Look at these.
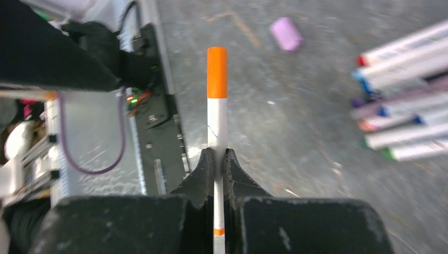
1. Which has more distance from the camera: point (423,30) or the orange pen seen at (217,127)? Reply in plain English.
Point (423,30), by depth.
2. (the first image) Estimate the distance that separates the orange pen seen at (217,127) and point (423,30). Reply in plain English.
220 mm or so.
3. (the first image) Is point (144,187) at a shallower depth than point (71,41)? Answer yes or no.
no
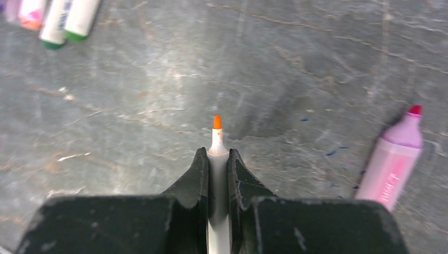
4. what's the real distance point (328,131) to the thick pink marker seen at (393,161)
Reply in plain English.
approx 42 mm
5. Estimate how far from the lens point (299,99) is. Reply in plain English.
I'd say 154 mm.
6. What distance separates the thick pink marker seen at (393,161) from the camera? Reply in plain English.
Maybe 143 mm.
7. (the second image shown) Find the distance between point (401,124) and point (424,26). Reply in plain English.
Around 58 mm.
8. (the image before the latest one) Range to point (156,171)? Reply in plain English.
Close to 410 mm.
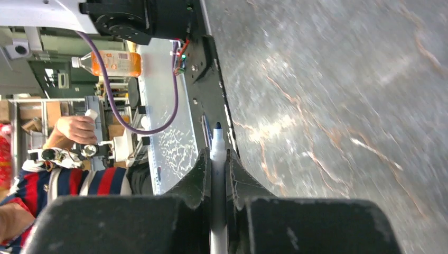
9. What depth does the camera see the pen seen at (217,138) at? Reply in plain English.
Looks like 118 mm.
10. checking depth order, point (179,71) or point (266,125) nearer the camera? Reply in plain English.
Point (266,125) is the nearer one.
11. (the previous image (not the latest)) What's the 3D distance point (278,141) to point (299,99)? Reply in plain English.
Approximately 33 mm.
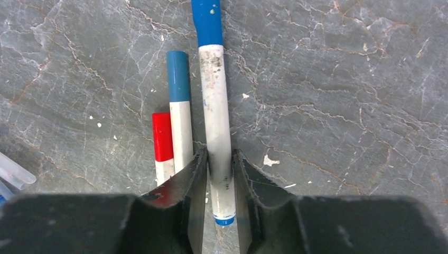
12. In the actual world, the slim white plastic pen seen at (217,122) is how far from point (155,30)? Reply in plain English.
My estimate is 70 mm.
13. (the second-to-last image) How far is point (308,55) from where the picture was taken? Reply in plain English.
Around 184 mm.
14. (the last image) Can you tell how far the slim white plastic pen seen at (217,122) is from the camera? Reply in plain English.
Close to 136 mm.
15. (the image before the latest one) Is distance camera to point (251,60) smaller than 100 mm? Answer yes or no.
no
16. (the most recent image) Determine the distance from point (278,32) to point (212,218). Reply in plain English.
The distance is about 131 mm.
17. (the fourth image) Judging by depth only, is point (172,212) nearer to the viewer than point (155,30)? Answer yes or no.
yes
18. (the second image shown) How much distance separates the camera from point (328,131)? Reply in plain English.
Point (328,131) sits about 158 mm away.
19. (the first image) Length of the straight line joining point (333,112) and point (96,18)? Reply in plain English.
approx 611 mm
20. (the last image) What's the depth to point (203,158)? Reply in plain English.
Roughly 124 mm from the viewpoint.
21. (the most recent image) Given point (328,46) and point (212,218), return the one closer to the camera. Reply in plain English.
Looks like point (328,46).
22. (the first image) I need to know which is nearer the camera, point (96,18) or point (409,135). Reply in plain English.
Looks like point (409,135).
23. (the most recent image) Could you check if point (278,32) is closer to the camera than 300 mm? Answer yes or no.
yes
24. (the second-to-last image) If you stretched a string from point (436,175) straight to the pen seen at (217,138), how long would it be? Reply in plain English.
Roughly 117 mm in a straight line.
